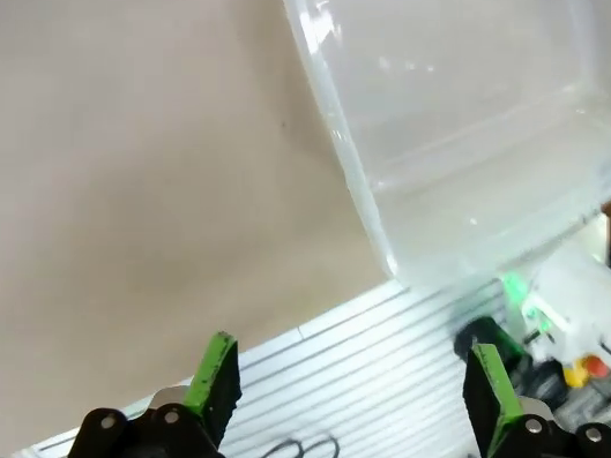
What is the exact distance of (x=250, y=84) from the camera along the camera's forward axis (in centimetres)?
26.7

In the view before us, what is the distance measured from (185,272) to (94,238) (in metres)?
0.073

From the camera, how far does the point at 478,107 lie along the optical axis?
311 millimetres

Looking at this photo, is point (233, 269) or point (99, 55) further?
point (233, 269)

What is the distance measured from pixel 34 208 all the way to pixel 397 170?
27.2 centimetres

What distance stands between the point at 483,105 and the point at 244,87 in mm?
191

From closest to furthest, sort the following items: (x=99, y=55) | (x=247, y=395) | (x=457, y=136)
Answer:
1. (x=99, y=55)
2. (x=457, y=136)
3. (x=247, y=395)

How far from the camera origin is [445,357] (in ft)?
2.001

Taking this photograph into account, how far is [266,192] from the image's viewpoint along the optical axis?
0.296 metres

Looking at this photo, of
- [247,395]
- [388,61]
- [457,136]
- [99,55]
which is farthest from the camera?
[247,395]

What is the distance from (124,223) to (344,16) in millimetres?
210

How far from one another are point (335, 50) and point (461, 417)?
2.238 ft

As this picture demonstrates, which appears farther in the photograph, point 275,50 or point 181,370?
point 181,370

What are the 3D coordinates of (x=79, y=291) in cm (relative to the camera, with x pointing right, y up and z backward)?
(-17.3, -4.6, -28.5)

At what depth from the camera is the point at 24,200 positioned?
25.2cm

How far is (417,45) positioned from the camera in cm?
28.2

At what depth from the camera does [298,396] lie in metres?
0.563

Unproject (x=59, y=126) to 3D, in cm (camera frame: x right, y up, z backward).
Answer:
(-16.6, 7.0, -24.3)

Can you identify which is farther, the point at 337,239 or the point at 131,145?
the point at 337,239

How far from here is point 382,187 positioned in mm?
314

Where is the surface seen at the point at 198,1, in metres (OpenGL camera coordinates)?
(-0.071, 0.148, -0.239)

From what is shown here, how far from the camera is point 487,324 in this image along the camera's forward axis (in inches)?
23.12

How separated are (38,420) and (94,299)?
0.161 m
